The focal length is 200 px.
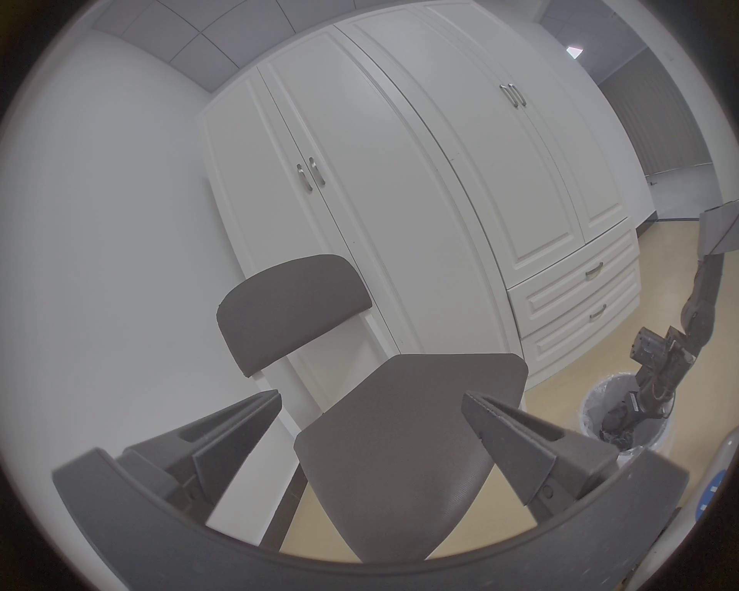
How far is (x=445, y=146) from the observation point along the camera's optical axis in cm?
50.5

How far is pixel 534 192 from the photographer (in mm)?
490

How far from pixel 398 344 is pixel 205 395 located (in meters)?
0.690

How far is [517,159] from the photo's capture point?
47.6cm

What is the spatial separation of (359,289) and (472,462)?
0.477m

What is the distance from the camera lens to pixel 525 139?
45.4cm

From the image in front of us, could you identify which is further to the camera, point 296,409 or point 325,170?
point 296,409

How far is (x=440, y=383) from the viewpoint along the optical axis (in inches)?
13.76

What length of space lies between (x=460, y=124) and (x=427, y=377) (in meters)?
0.747

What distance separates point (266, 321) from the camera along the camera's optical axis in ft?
1.371

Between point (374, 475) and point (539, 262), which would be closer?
point (374, 475)

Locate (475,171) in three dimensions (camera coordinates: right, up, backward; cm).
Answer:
(32.8, 38.5, -50.9)

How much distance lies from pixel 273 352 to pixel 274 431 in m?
0.568

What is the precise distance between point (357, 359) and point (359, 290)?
0.254 meters

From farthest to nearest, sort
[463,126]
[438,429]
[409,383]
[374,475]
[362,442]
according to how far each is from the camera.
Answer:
1. [463,126]
2. [409,383]
3. [362,442]
4. [438,429]
5. [374,475]

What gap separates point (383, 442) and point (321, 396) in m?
0.517

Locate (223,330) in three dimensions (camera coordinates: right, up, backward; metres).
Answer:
(-0.315, -0.073, -0.369)

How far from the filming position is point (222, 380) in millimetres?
607

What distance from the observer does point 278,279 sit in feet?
1.510

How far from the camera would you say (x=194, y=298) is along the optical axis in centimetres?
63.3

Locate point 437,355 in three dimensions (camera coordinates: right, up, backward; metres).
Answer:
(0.162, -0.141, -0.453)

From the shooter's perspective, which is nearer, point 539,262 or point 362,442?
point 362,442

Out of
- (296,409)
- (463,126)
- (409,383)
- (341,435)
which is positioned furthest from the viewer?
(296,409)
